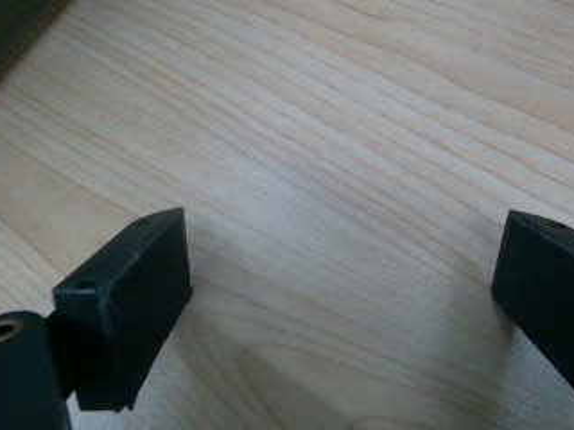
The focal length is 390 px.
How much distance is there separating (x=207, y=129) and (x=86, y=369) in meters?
0.083

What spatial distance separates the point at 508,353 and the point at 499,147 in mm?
63

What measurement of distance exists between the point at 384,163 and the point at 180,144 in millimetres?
64

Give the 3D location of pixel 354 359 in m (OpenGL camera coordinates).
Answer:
(0.016, -0.035, -0.093)

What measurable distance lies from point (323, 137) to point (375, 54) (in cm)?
4.3

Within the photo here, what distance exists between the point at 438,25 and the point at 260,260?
11.5 centimetres

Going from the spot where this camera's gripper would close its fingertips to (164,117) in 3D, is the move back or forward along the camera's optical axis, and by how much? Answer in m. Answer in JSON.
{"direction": "forward", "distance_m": 0.018}

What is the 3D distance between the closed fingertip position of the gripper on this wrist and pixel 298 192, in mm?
17

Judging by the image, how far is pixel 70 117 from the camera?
13.2cm

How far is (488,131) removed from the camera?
122 millimetres

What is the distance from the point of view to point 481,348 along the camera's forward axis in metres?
0.092

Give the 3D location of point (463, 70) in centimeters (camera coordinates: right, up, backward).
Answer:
(6.3, 5.1, -13.5)

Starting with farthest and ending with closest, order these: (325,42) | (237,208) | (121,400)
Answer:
(325,42)
(237,208)
(121,400)

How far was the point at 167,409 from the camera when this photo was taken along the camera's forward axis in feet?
0.294

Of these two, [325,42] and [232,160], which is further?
[325,42]

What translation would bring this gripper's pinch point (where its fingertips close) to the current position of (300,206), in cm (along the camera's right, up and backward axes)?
(-0.9, 0.9, -0.1)

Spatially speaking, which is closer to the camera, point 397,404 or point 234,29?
point 397,404

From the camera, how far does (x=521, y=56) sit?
13.8 centimetres

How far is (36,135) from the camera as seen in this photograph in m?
0.129

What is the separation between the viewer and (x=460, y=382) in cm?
8.9

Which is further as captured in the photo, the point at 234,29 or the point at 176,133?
the point at 234,29

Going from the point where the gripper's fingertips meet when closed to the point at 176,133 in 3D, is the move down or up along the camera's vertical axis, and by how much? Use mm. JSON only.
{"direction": "up", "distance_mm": 33}

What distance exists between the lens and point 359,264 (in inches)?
4.08

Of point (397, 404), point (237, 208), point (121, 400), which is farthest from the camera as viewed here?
point (237, 208)

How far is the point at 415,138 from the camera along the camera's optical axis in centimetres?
12.2

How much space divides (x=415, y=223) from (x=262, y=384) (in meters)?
0.059

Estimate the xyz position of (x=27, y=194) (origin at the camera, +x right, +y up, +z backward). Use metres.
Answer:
(-0.077, 0.006, -0.118)
